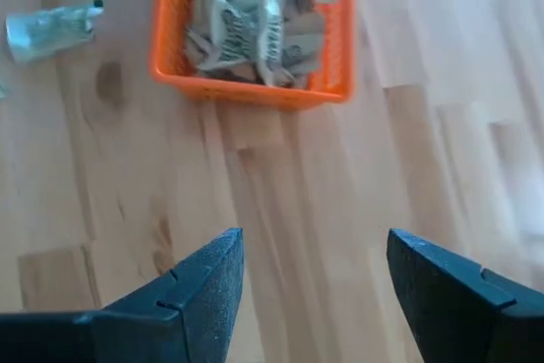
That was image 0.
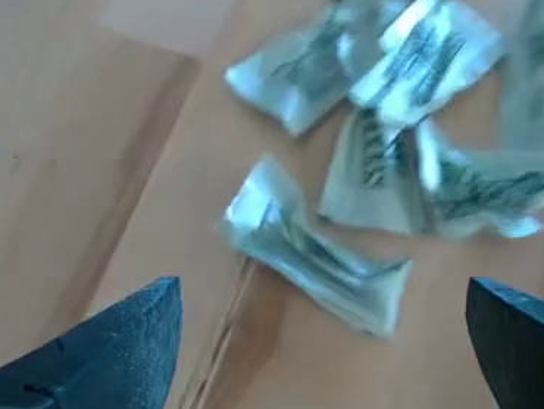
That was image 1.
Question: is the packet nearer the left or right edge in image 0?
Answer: Left.

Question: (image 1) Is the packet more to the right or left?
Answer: Right.

